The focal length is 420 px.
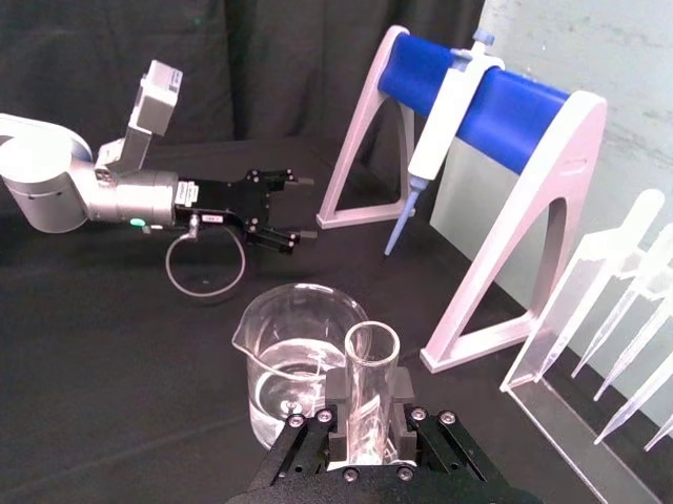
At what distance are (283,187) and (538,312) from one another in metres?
0.329

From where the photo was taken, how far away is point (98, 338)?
16.50 inches

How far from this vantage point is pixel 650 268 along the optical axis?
0.942 feet

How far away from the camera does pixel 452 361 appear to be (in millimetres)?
434

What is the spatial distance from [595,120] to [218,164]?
61.9 centimetres

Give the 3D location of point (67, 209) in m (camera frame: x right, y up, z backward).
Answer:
(-0.263, 0.043, -0.403)

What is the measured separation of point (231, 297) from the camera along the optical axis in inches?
19.27

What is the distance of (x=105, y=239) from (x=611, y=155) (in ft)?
2.550

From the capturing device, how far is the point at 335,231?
2.061 ft

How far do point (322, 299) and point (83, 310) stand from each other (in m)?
0.284

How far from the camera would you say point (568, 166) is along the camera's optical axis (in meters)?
0.324

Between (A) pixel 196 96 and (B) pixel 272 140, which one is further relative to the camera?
(B) pixel 272 140

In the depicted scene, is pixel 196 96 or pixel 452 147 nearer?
pixel 196 96

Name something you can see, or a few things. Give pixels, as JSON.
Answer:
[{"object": "tube", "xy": [370, 384]}]

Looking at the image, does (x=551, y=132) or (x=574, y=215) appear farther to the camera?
(x=574, y=215)

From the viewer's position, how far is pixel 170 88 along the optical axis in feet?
1.039

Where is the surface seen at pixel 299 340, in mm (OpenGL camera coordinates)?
(-33, -79, -373)

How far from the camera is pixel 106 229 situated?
567mm
